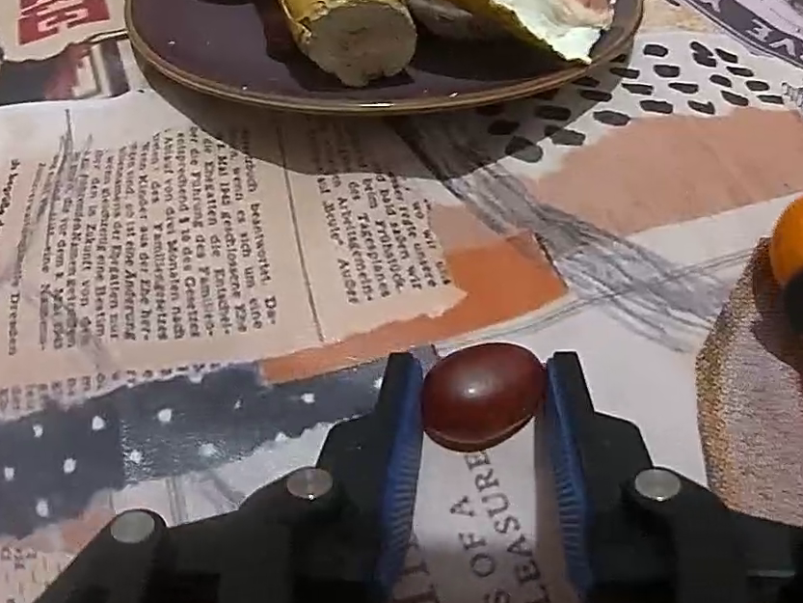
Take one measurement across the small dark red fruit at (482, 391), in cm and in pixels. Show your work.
Real span ≈ 2.1 cm
Edges: (472, 346), (494, 445)
Span in the image = sqrt((494 - 472)^2 + (445 - 346)^2) = 101 px
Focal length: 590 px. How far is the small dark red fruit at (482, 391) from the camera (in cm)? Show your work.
Distance = focal length * real span / span in the image = 590 * 2.1 / 101 = 12.3 cm
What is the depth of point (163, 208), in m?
0.141
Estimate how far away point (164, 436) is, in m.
0.107
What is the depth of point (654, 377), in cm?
13.3
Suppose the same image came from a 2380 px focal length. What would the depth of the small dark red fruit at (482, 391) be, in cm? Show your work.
Distance = focal length * real span / span in the image = 2380 * 2.1 / 101 = 49.5 cm
